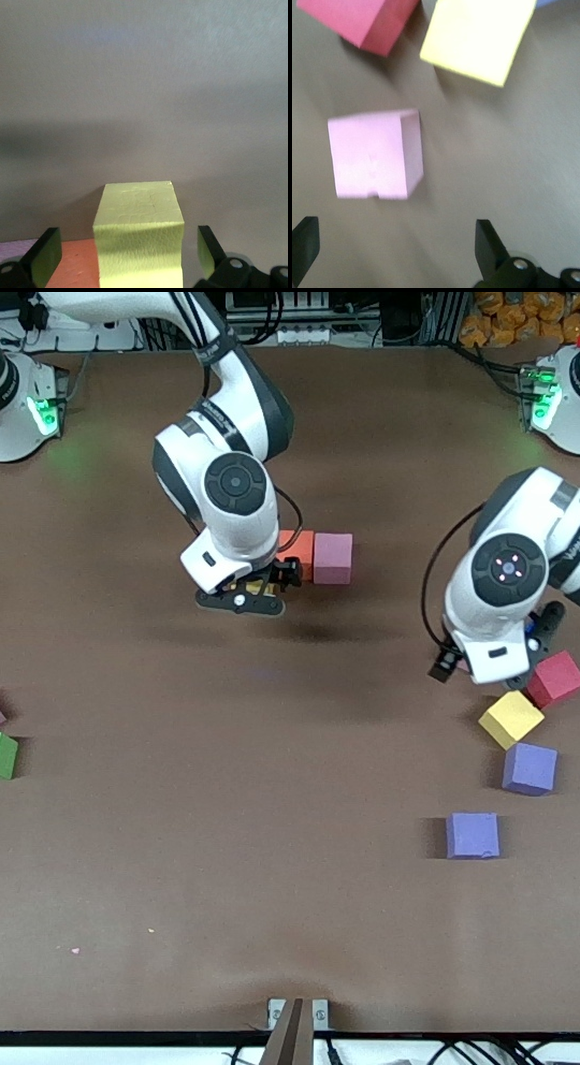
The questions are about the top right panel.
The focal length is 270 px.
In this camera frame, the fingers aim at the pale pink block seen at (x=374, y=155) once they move up.
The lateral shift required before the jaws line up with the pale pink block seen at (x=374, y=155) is 1.9 cm left.
